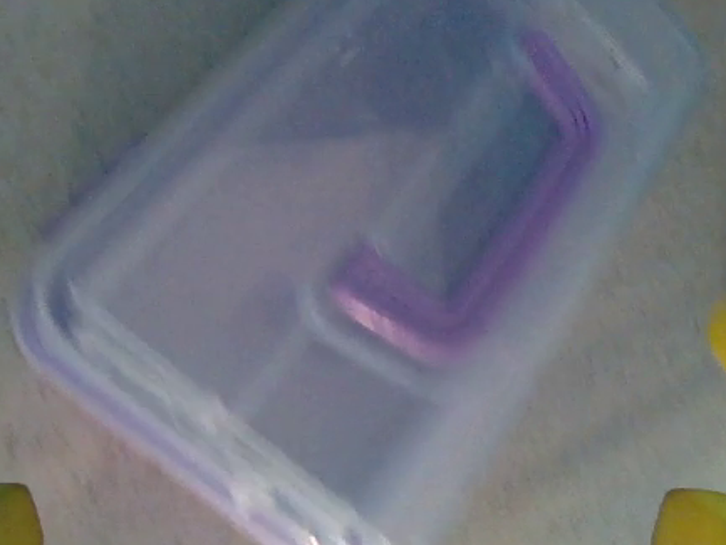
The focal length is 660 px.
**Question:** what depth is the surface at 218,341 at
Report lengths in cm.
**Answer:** 30.0 centimeters.

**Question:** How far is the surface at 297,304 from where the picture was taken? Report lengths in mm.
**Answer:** 318 millimeters.

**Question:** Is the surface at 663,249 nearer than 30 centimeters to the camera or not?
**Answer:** No.

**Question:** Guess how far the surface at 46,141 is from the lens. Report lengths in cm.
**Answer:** 28.2 centimeters.

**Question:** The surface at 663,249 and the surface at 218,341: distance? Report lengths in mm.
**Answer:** 291 millimeters.

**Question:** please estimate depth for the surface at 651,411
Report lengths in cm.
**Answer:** 40.0 centimeters.

